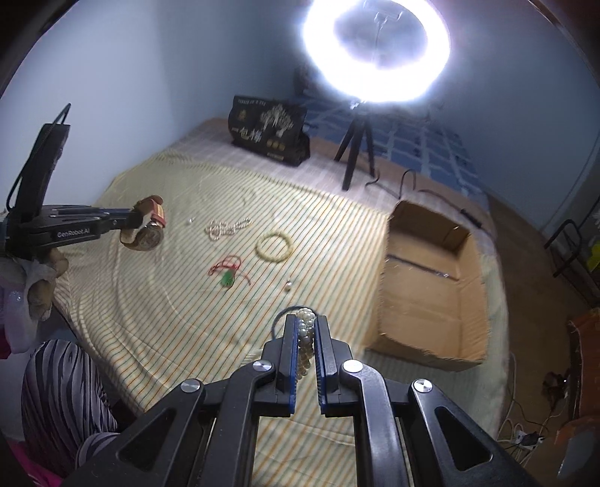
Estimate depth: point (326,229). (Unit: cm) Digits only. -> 40.1
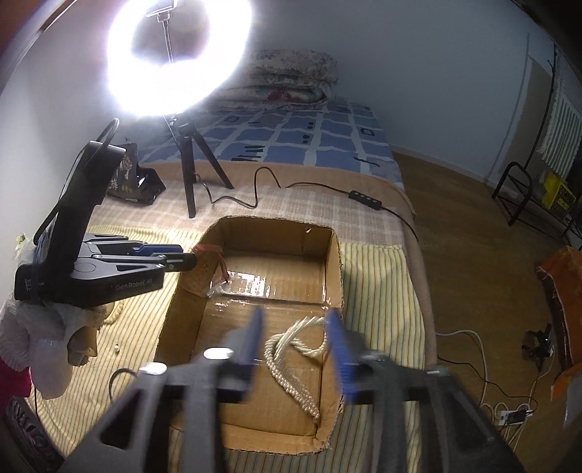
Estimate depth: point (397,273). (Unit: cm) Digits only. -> 31.0
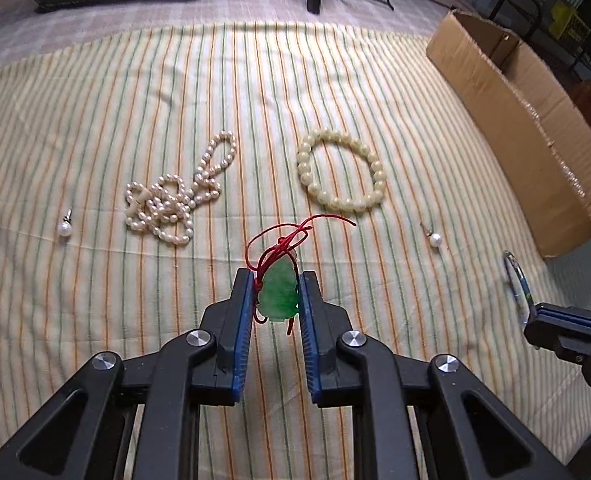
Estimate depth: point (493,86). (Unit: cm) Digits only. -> 20.2
